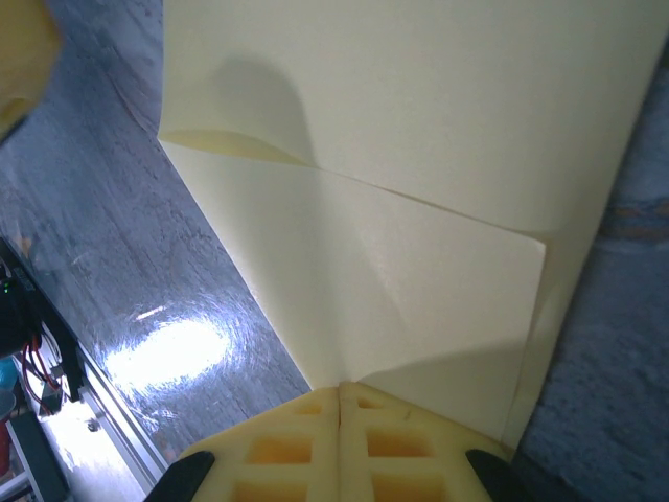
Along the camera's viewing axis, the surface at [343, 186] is 8 cm out.
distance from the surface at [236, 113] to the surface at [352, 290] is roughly 5 cm
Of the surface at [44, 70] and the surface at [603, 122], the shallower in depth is the surface at [603, 122].
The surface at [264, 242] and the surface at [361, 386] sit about 4 cm from each other.
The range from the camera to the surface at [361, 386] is 9 cm.
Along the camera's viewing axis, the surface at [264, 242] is 10 cm out.
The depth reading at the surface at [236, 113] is 9 cm.
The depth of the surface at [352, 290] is 8 cm.
